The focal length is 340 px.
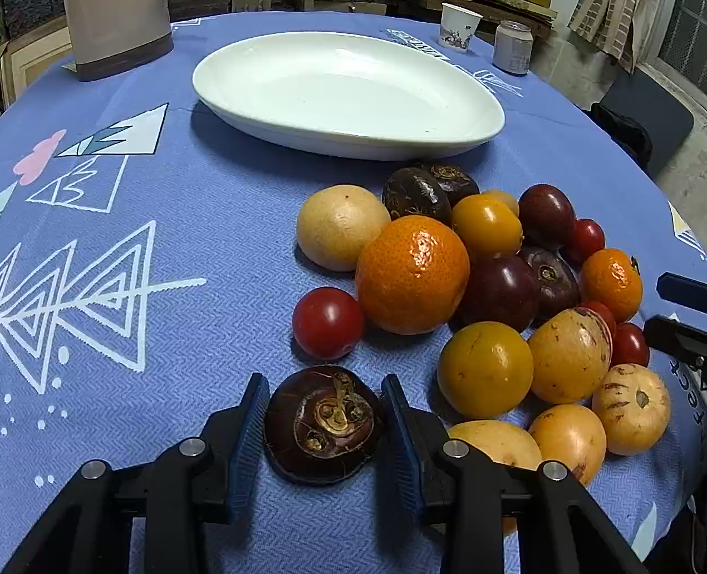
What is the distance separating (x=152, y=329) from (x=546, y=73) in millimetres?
2026

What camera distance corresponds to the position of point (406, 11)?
1136 millimetres

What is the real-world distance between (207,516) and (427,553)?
8.3cm

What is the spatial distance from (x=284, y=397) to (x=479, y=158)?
0.237 metres

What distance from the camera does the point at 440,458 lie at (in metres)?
0.075

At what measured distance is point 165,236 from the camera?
0.524 ft

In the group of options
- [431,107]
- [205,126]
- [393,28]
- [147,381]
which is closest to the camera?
[147,381]

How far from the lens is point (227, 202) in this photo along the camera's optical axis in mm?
180

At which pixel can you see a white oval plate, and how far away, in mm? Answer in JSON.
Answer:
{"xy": [347, 91], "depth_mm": 274}

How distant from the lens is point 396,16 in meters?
1.167

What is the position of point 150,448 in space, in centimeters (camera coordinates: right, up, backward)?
(-7.5, -6.1, -10.1)

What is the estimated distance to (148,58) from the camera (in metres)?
0.330

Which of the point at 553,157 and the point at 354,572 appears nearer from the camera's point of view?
the point at 354,572

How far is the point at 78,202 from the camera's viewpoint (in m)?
0.167

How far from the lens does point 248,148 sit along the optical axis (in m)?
0.212

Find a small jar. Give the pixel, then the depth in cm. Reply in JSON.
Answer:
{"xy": [512, 48], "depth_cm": 42.1}

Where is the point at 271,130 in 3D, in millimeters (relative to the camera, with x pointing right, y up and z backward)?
(-44, 88, -175)

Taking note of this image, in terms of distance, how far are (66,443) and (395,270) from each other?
0.150 metres

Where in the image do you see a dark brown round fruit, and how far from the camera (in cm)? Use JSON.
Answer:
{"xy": [324, 425], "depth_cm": 9.8}

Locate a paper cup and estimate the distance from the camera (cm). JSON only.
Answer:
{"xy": [459, 27], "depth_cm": 44.2}

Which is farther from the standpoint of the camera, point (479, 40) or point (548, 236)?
point (479, 40)
